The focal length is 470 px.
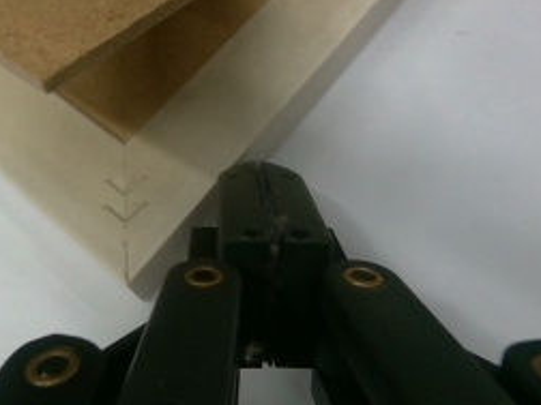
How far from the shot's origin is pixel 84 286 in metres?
0.101

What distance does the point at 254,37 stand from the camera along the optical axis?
161 mm

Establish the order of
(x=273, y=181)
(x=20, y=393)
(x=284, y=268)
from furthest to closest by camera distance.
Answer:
(x=273, y=181)
(x=284, y=268)
(x=20, y=393)

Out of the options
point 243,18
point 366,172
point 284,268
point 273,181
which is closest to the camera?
point 284,268

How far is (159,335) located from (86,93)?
113 mm

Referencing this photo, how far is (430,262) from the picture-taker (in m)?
0.123

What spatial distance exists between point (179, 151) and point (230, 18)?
6.2 centimetres

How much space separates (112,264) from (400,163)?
0.081m

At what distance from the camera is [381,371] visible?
0.058m

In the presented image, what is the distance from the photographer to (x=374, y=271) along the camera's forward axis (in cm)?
7.7

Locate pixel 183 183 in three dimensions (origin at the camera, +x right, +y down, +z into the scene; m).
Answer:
(-0.024, -0.005, 0.126)

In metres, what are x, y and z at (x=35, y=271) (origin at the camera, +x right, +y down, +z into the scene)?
(-0.053, 0.016, 0.100)

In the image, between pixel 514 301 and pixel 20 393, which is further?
pixel 514 301

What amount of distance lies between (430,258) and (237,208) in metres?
0.059

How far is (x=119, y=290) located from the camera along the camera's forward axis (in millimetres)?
103

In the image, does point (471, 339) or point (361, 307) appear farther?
point (471, 339)

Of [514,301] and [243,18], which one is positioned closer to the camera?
[514,301]

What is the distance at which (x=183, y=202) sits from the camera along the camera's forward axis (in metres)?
0.122

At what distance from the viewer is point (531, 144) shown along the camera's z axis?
5.37 inches

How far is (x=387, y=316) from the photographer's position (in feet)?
0.221

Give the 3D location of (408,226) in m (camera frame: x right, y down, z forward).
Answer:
(0.035, 0.006, 0.126)

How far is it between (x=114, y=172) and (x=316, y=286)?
7.3 centimetres

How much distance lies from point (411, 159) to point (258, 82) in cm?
5.2
